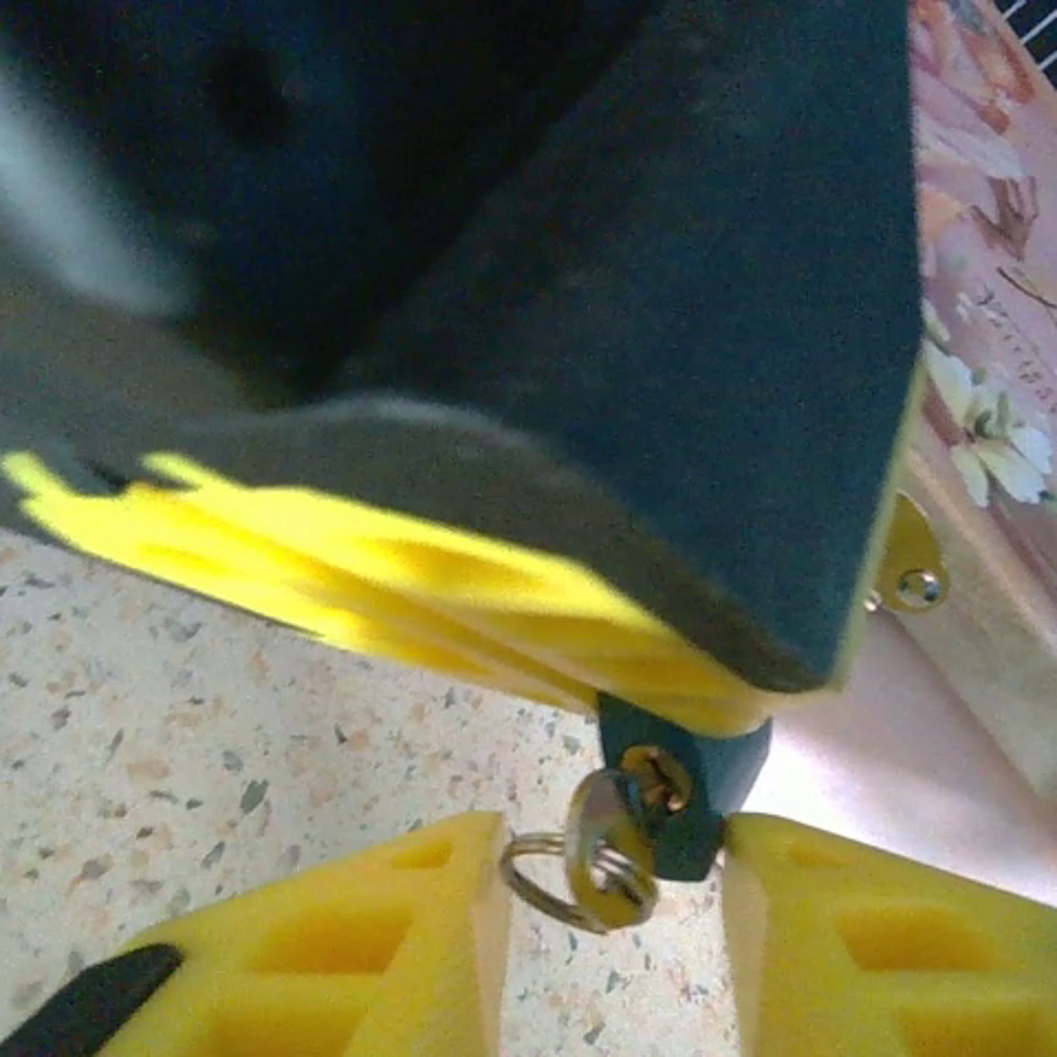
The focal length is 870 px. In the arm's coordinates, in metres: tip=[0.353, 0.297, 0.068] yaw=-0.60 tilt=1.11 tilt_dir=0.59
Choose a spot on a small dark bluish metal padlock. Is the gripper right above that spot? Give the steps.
Small dark bluish metal padlock: at (692, 776)
Going straight down, the gripper lands at: (615, 857)
Offset right in the picture ≈ -0.002 m
Offset up in the picture ≈ 0.006 m
Picture right, in the arm's axes = (cos(yaw), sin(yaw)) = (cos(-0.60), sin(-0.60)) = (0.825, -0.565)
Picture up, in the arm's axes = (-sin(yaw), cos(yaw)) = (0.565, 0.825)
Move = offset right × picture right + offset up × picture up = -0.002 × (0.825, -0.565) + 0.006 × (0.565, 0.825) = (0.002, 0.006) m
Goal = tip + move = (0.353, 0.297) + (0.002, 0.006) = (0.355, 0.303) m
Length of the move = √(0.002² + 0.006²) = 0.006 m
Lined up (within 0.02 m)? 0.006 < 0.02, so yes
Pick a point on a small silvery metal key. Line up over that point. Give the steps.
Small silvery metal key: at (613, 848)
Going straight down, the gripper lands at: (615, 857)
Offset right in the picture ≈ -0.009 m
Offset up in the picture ≈ -0.001 m
Picture right, in the arm's axes = (cos(yaw), sin(yaw)) = (cos(-0.60), sin(-0.60)) = (0.825, -0.565)
Picture up, in the arm's axes = (-sin(yaw), cos(yaw)) = (0.565, 0.825)
Move = offset right × picture right + offset up × picture up = -0.009 × (0.825, -0.565) + (-0.001) × (0.565, 0.825) = (-0.008, 0.004) m
Goal = tip + move = (0.353, 0.297) + (-0.008, 0.004) = (0.345, 0.301) m
Length of the move = √((-0.008)² + 0.004²) = 0.009 m
Lined up before moving (within 0.02 m)? 0.009 < 0.02, so yes
